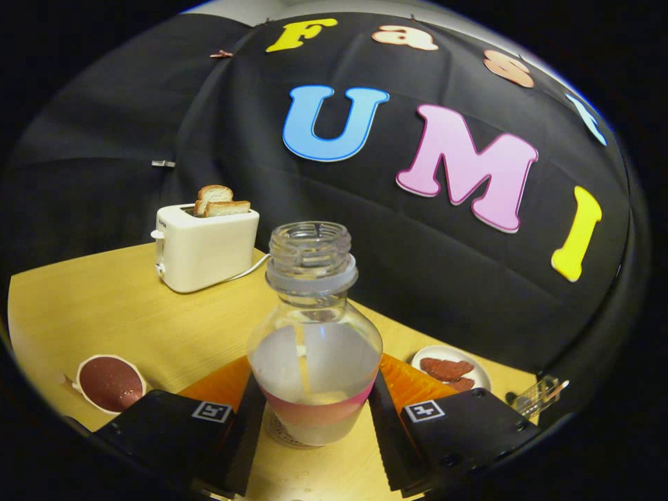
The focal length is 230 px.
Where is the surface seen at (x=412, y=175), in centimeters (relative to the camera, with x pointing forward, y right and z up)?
(54.4, 20.6, 22.7)

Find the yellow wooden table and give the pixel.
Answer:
(99, 313)

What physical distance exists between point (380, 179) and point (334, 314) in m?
0.56

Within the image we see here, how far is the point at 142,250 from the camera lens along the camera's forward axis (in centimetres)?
46.5

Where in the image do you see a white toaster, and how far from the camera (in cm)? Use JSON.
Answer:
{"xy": [204, 252], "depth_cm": 37.4}

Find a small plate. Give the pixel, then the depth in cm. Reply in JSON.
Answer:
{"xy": [478, 373], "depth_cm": 32.7}

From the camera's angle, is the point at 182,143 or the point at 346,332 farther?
the point at 182,143

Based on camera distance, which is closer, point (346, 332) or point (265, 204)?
point (346, 332)

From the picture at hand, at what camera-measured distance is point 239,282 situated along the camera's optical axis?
0.49 meters

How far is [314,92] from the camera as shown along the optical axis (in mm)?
574

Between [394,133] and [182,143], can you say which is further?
[182,143]

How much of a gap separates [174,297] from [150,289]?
65 mm

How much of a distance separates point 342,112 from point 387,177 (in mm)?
275

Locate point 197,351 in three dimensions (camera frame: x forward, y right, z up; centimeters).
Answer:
(26.0, -20.0, -17.0)

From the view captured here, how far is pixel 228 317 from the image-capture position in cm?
36.2

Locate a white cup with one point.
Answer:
(110, 383)

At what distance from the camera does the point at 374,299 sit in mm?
644

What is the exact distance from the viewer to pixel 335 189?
62.4 cm

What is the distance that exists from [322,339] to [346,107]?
714 mm

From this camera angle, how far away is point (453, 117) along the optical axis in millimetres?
460

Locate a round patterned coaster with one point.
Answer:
(279,435)

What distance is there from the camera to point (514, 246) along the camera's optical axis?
475 mm
